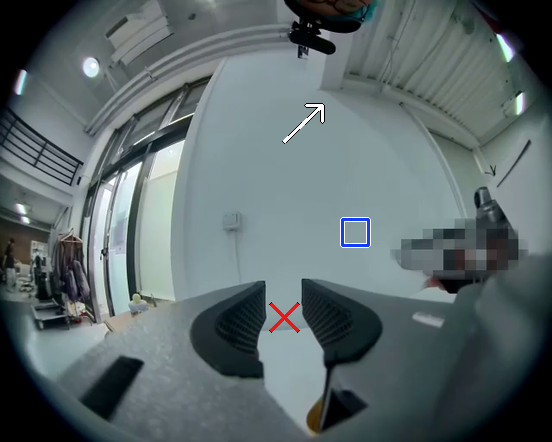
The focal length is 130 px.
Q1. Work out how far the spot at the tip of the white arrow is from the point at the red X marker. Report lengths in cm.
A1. Just about 140.6 cm.

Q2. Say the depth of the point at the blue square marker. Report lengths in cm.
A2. Around 58.7 cm.

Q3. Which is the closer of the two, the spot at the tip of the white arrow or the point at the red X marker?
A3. The point at the red X marker is closer.

